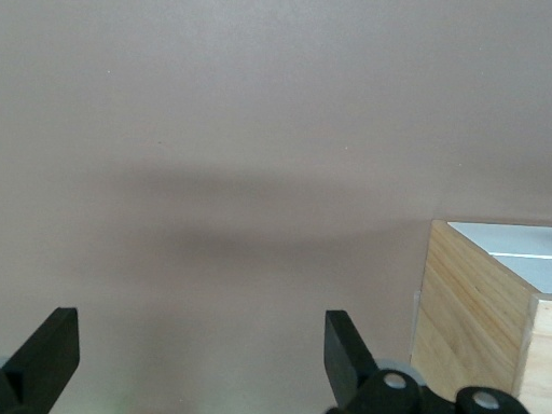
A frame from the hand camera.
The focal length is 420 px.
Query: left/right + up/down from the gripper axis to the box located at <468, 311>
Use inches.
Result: 10.6 right and 5.0 down
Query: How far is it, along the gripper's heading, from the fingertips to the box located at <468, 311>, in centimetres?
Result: 27.5
